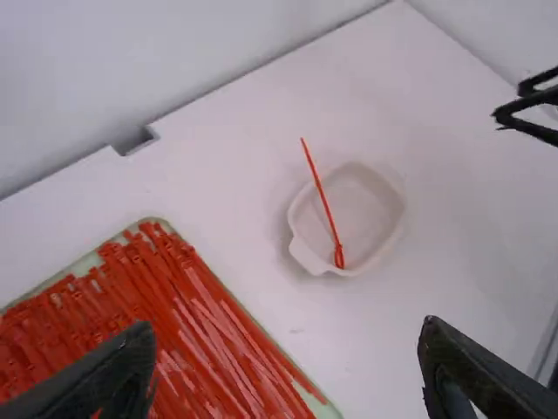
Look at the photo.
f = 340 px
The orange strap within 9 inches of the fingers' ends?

nope

